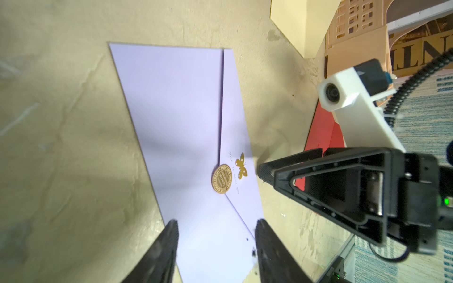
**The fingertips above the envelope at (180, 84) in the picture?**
no

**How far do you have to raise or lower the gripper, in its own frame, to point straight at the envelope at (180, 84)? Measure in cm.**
up: 7 centimetres

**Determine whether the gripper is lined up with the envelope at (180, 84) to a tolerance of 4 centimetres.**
no

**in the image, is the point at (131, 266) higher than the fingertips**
no

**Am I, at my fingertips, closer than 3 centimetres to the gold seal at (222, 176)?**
no

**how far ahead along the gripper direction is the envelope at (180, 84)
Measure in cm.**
7 centimetres

